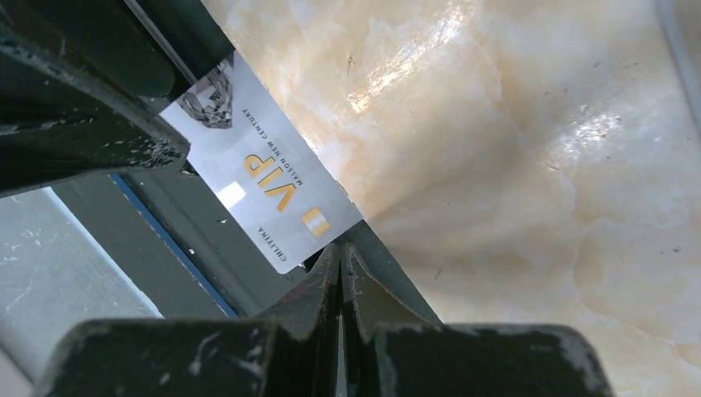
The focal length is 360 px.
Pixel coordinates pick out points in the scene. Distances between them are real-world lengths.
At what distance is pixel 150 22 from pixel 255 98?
2.00 inches

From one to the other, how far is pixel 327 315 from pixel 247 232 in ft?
0.282

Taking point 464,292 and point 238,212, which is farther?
point 238,212

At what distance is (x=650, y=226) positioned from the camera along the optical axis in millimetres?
100

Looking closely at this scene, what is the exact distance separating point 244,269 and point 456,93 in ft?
0.416

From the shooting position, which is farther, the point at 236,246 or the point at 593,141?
the point at 236,246

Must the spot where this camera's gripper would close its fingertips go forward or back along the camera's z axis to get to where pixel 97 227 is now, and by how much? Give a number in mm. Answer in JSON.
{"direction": "forward", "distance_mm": 51}

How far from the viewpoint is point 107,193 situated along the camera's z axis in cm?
18.2

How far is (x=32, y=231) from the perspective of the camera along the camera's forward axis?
9.21 inches

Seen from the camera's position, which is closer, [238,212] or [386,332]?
[386,332]

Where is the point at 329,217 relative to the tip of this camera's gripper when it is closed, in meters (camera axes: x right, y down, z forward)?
(-0.005, -0.013, 0.001)

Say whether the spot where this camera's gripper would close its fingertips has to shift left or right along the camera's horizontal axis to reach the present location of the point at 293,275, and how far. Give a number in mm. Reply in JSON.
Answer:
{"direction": "left", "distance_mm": 22}

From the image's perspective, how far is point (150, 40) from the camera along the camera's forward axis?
135 mm

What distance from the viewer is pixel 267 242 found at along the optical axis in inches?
6.18

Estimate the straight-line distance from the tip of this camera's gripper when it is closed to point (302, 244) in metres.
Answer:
0.018

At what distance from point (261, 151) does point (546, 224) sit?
4.28 inches

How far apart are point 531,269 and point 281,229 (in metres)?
0.098

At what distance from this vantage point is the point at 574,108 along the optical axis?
0.095m

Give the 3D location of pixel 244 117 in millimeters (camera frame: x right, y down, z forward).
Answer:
(-44, -34, 146)

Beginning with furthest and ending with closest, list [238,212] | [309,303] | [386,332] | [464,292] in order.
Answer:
[238,212], [464,292], [309,303], [386,332]

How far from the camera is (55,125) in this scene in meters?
0.091

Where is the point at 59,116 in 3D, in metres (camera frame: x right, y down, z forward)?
(-0.074, -0.021, 0.089)

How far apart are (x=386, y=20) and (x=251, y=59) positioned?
0.166 ft

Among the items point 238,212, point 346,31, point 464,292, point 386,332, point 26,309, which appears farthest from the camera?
point 26,309

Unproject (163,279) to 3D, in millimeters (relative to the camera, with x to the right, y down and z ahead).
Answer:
(-104, 44, 197)

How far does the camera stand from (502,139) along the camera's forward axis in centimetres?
10.5

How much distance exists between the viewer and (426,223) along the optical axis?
0.127 metres
